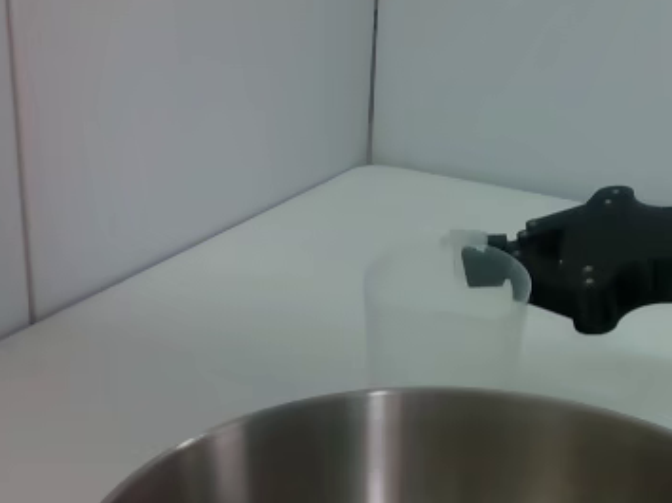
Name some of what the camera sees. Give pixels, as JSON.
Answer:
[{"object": "clear grain cup", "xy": [426, 321]}]

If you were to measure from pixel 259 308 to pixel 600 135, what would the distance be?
1.158 ft

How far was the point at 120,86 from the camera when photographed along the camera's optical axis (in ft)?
2.240

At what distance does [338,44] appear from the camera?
35.79 inches

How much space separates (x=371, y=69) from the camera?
0.965m

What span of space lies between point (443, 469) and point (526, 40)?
568 millimetres

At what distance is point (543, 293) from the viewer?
1.714 feet

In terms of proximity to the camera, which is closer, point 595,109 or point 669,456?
point 669,456

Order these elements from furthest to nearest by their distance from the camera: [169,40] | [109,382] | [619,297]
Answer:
[169,40]
[109,382]
[619,297]

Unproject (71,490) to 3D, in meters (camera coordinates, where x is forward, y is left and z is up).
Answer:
(0.498, 0.112, -0.102)

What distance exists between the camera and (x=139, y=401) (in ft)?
1.892

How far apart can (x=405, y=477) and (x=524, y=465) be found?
4.3cm

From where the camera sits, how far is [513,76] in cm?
92.1

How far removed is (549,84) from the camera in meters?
0.909

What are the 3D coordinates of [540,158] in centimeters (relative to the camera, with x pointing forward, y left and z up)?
(93.0, -16.4, 7.5)

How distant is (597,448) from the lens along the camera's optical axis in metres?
0.394

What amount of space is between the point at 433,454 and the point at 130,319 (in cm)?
30.5

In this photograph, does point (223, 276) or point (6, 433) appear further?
point (223, 276)
